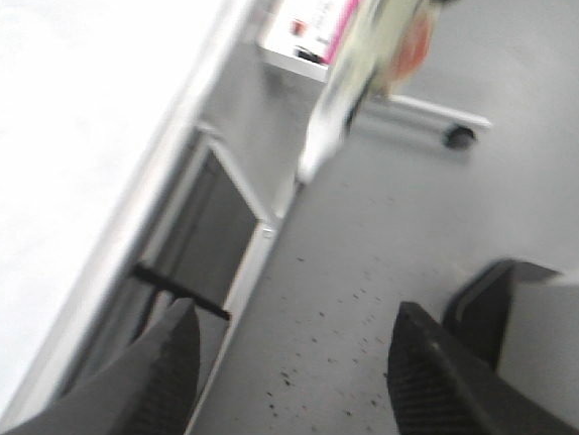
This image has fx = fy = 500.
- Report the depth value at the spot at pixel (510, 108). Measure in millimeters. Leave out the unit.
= 1160
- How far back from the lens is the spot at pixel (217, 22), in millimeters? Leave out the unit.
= 334
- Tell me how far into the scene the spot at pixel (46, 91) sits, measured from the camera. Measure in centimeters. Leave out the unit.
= 26.8
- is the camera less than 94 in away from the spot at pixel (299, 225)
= Yes
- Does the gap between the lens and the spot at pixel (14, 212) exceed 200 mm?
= Yes
